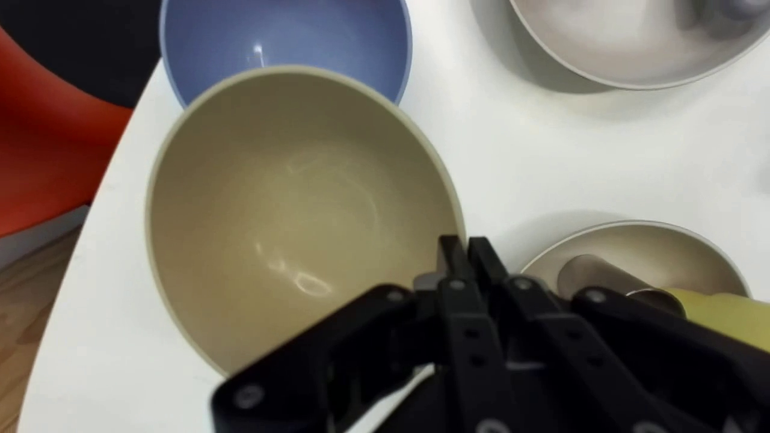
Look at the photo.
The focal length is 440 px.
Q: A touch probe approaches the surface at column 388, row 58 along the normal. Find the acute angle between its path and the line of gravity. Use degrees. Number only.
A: 57
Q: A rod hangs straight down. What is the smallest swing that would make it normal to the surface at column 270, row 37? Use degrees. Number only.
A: 7
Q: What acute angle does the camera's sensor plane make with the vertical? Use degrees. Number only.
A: 77
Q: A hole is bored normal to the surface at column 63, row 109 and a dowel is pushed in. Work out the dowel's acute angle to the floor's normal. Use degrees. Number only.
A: 46
